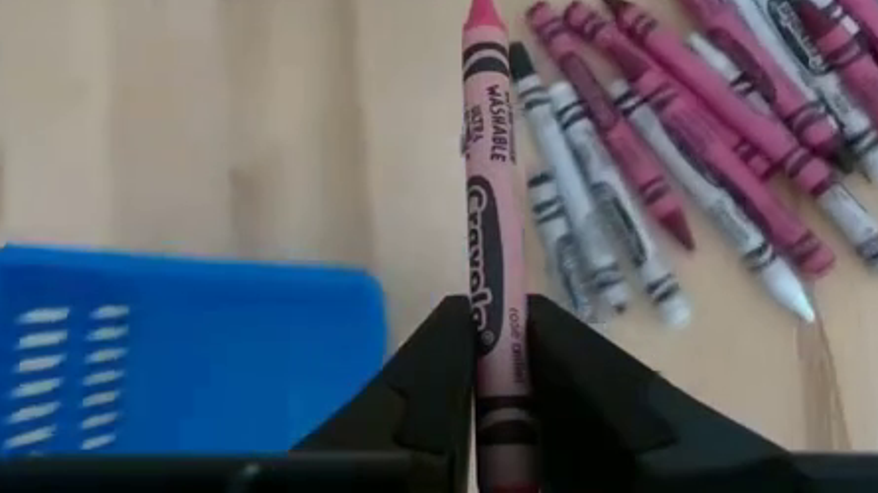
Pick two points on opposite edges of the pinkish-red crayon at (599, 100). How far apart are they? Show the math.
Actual size ≈ 9.2 cm
Endpoints: (538, 1), (692, 249)
Apparent size = √((692 − 538)² + (249 − 1)²) = 292 px
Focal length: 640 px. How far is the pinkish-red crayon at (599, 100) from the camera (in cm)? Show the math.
Distance from the camera = focal length × actual size / apparent size = 640 × 9.2 / 292 = 20.2 cm
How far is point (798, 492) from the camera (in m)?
0.04
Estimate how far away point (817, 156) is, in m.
0.19
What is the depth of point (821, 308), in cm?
18.9
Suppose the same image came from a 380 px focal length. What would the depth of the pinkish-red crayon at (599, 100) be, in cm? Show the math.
Distance from the camera = focal length × actual size / apparent size = 380 × 9.2 / 292 = 12.0 cm
